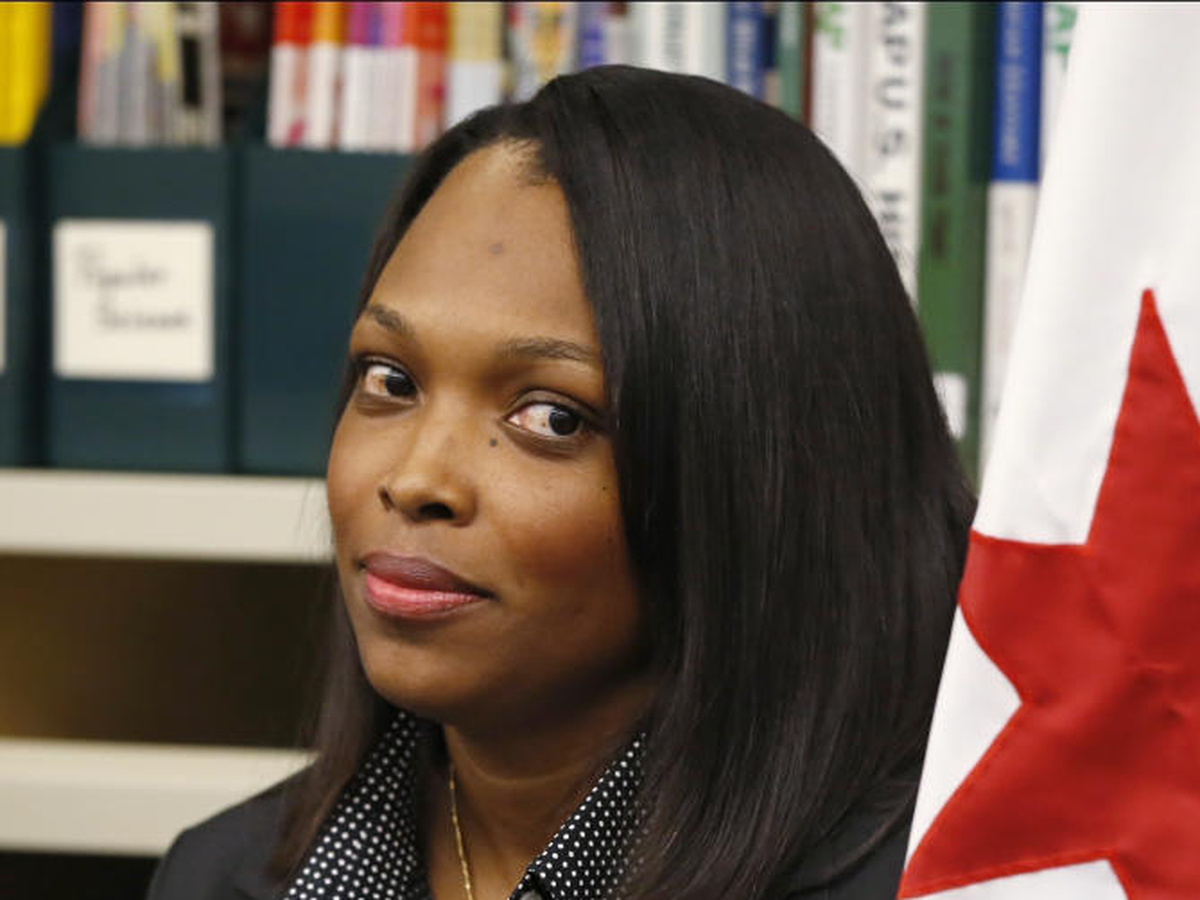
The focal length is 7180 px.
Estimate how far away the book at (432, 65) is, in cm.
298.2
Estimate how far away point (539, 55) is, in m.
2.988
